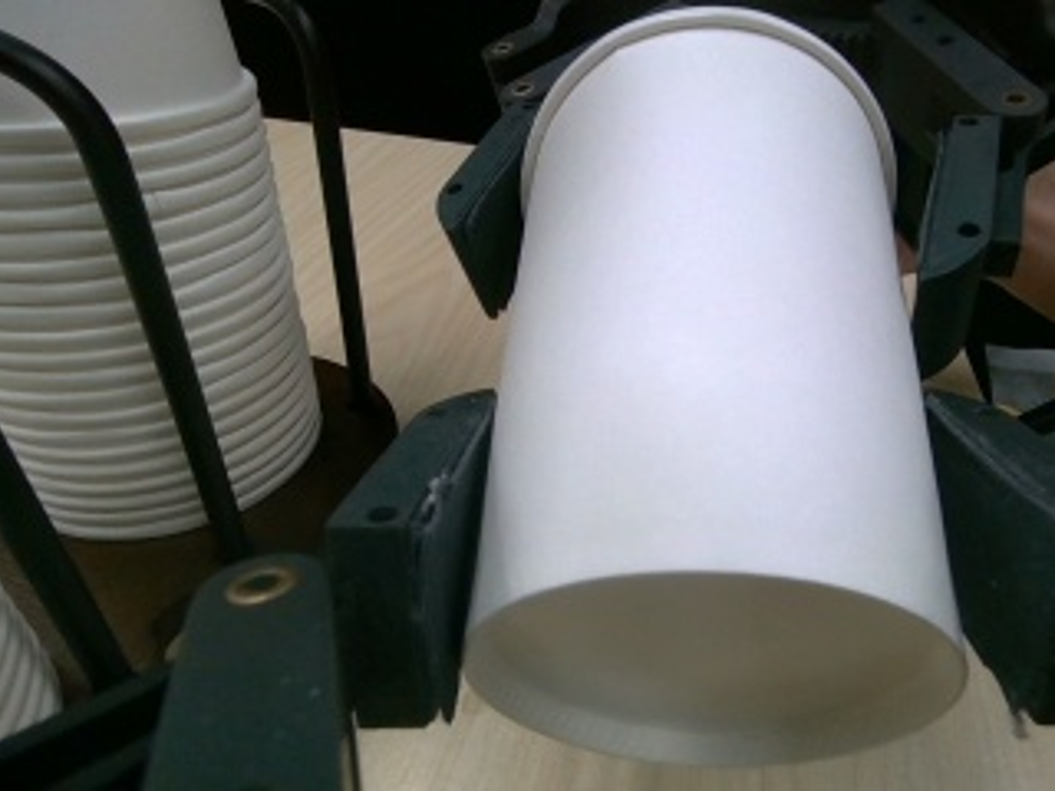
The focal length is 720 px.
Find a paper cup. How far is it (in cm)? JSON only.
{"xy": [717, 608], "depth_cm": 6.4}
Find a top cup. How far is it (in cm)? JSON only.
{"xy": [150, 51], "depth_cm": 13.3}
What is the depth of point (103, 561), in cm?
17.0
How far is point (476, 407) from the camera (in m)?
0.090
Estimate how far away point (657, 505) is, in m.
0.063
